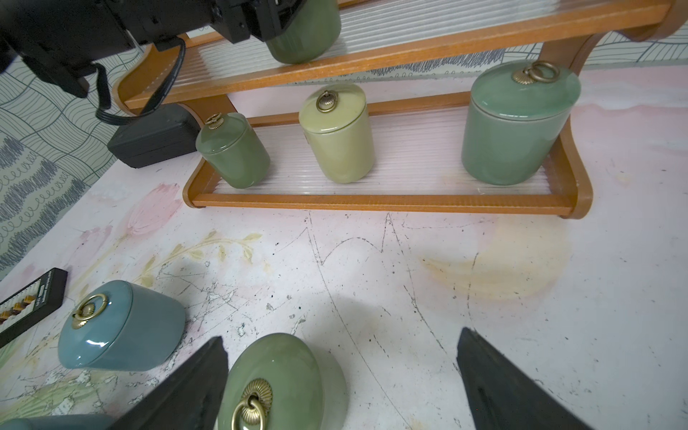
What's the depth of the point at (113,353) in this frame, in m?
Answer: 0.224 m
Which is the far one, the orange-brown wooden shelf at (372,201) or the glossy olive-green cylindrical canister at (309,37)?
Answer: the orange-brown wooden shelf
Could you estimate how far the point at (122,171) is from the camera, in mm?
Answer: 532 mm
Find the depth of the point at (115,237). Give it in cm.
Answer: 41.6 cm
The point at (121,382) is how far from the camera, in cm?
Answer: 27.7 cm
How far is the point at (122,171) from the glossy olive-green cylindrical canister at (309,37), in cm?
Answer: 56.1 cm
